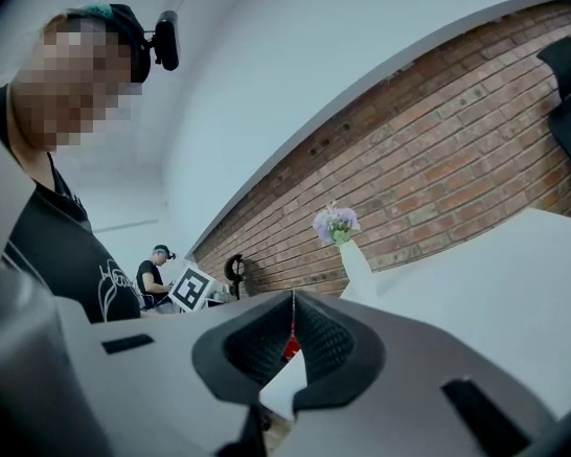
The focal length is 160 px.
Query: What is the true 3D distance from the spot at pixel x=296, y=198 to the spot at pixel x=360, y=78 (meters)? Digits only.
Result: 0.61
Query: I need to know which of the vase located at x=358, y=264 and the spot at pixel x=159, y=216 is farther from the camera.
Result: spot at pixel x=159, y=216
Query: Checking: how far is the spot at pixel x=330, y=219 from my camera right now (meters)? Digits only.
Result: 0.43
